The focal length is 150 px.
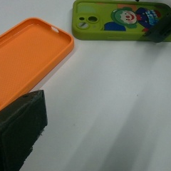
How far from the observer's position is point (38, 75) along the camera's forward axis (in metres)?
0.165

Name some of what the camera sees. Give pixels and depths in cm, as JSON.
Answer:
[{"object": "orange phone case", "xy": [10, 71], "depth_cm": 17.6}]

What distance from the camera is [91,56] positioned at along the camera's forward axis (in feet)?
0.619

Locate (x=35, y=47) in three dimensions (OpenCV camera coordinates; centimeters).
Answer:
(-5.9, -4.6, 19.4)

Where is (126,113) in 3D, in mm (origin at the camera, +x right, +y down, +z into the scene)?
(41, 28, 149)

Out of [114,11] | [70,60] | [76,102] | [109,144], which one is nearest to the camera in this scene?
[109,144]

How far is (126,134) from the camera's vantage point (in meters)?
0.139

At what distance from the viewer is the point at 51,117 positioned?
150mm

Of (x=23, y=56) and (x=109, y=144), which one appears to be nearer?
(x=109, y=144)

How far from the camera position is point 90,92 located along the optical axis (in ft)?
0.533

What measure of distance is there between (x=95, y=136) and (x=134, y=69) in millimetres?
90

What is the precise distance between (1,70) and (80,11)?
126mm

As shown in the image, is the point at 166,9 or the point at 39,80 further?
the point at 166,9

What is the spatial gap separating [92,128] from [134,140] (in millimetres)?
40

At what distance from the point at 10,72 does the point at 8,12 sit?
110 mm

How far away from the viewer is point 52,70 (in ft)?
0.586

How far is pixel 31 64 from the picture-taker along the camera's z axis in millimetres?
181

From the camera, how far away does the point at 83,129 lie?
0.143 m
